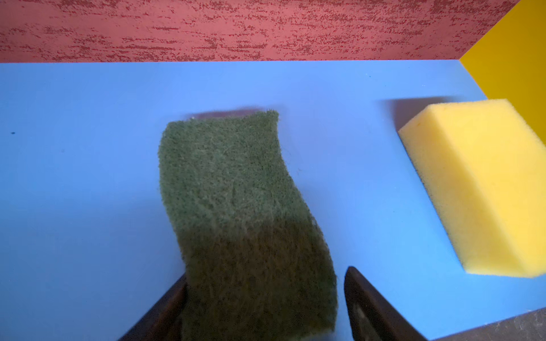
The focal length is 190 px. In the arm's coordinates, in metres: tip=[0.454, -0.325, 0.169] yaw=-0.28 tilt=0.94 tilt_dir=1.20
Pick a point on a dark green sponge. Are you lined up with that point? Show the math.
Dark green sponge: at (236, 192)
Where the gripper would land, going straight down: (271, 277)
Error right in the picture: about -0.020 m
Error up in the picture: about 0.038 m
Picture right, in the arm's axes = (cos(yaw), sin(yaw)) = (cos(-0.28), sin(-0.28)) = (0.961, -0.276)
Picture up, in the arm's axes = (-sin(yaw), cos(yaw)) = (0.276, 0.961)
Move = error right * picture right + error up * picture up = -0.020 * (0.961, -0.276) + 0.038 * (0.276, 0.961) = (-0.009, 0.042) m
Target = tip + move = (0.454, -0.325) + (-0.009, 0.042) = (0.445, -0.283) m
Distance to move = sqrt((-0.009)^2 + 0.042^2) = 0.043 m
Lined up (within 0.02 m)? 0.043 >= 0.02, so no
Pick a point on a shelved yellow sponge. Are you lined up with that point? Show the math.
Shelved yellow sponge: at (478, 189)
Where the gripper would land, going straight down: (271, 277)
Error right in the picture: about 0.115 m
Error up in the picture: about 0.041 m
Picture right, in the arm's axes = (cos(yaw), sin(yaw)) = (cos(-0.28), sin(-0.28)) = (0.961, -0.276)
Picture up, in the arm's axes = (-sin(yaw), cos(yaw)) = (0.276, 0.961)
Move = error right * picture right + error up * picture up = 0.115 * (0.961, -0.276) + 0.041 * (0.276, 0.961) = (0.122, 0.008) m
Target = tip + move = (0.454, -0.325) + (0.122, 0.008) = (0.576, -0.317) m
Distance to move = sqrt(0.122^2 + 0.008^2) = 0.122 m
Lined up (within 0.02 m)? 0.122 >= 0.02, so no
